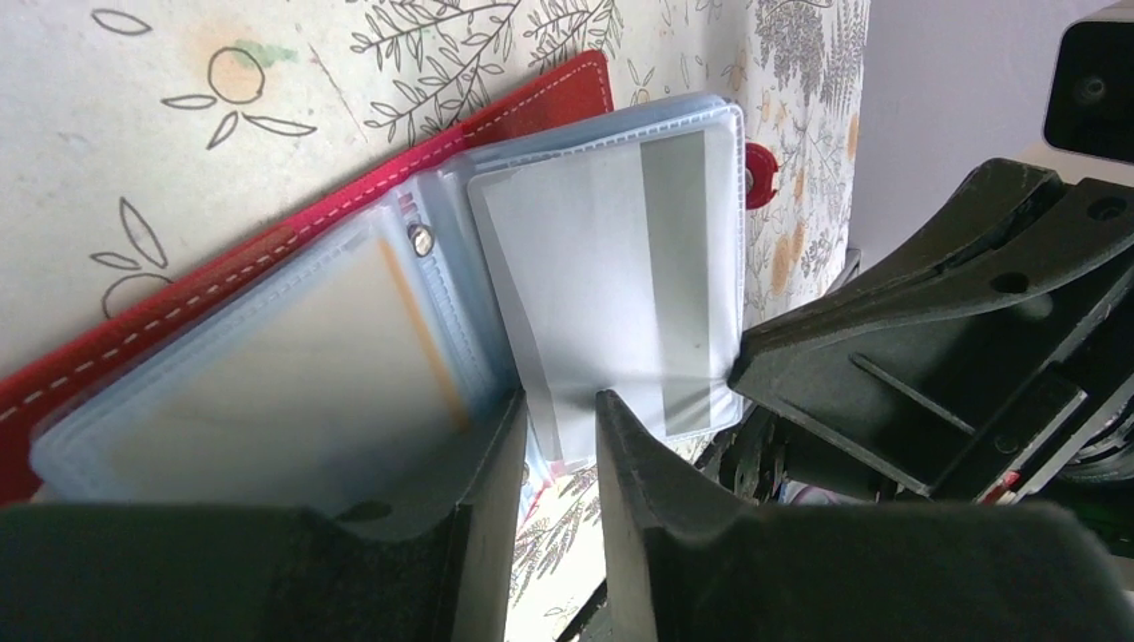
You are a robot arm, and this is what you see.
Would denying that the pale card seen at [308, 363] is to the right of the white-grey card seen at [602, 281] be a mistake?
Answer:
no
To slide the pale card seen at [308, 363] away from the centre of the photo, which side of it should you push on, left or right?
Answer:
right
